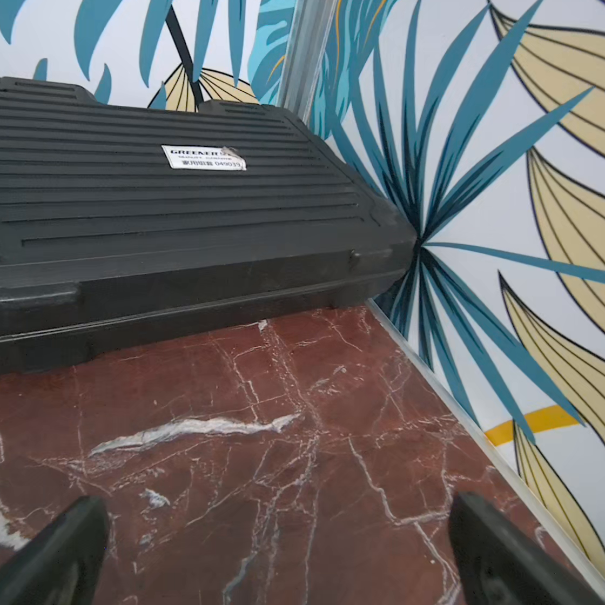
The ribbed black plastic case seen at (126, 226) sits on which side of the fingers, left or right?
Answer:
left
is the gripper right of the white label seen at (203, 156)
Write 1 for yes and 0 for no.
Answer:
1
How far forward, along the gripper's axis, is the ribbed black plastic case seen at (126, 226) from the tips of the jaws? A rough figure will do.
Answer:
approximately 16 centimeters
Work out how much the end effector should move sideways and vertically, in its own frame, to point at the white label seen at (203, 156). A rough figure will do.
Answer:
left by 7 centimeters, up by 5 centimeters
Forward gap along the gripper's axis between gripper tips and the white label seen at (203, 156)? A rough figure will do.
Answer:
approximately 27 centimeters
